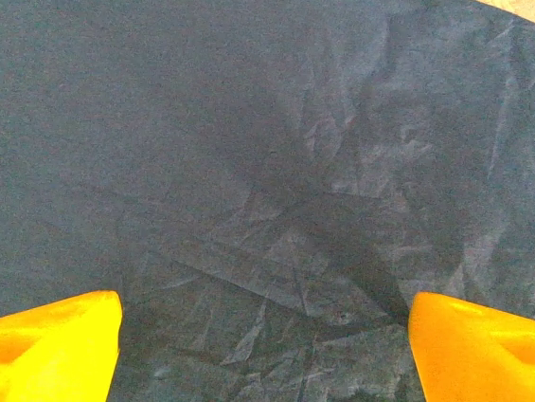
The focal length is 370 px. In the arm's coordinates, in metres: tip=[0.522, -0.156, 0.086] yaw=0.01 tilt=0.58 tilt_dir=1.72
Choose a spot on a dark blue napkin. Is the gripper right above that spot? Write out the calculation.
Dark blue napkin: pixel (261, 137)
Where the gripper would land: (267, 307)
Gap right in the image ≈ -0.002 m
Gap up in the image ≈ 0.045 m
Image right, in the arm's axes = (cos(yaw), sin(yaw)) = (cos(0.01), sin(0.01)) = (1.000, 0.010)
Image up, in the arm's axes = (-sin(yaw), cos(yaw)) = (-0.010, 1.000)
Move = gap right · image right + gap up · image up = -0.002 · (1.000, 0.010) + 0.045 · (-0.010, 1.000) = (-0.002, 0.045) m
New position = tip + move = (0.522, -0.156) + (-0.002, 0.045) = (0.520, -0.111) m
Length of the move = √((-0.002)² + 0.045²) = 0.045 m
Lined up (within 0.02 m)? 0.045 ≥ 0.02, so no
